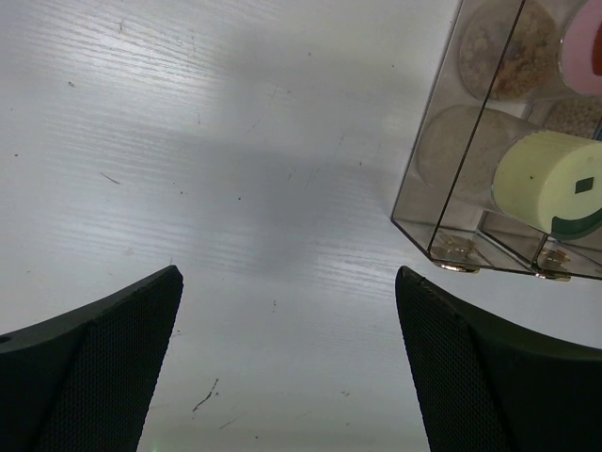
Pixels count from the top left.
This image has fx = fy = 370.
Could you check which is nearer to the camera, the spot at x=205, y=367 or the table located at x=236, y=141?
table located at x=236, y=141

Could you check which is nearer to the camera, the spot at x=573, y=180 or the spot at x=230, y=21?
spot at x=573, y=180

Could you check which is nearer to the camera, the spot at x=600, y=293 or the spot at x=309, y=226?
spot at x=309, y=226

